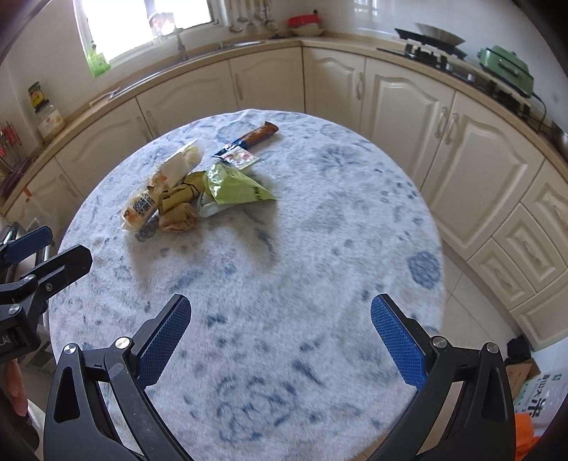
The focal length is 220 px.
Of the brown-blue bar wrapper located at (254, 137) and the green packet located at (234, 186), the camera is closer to the green packet.
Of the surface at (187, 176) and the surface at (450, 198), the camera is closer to the surface at (187, 176).
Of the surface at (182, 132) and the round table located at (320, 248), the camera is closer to the round table located at (320, 248).
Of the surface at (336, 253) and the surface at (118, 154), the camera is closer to the surface at (336, 253).
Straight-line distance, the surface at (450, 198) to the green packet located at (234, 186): 91.7 centimeters.
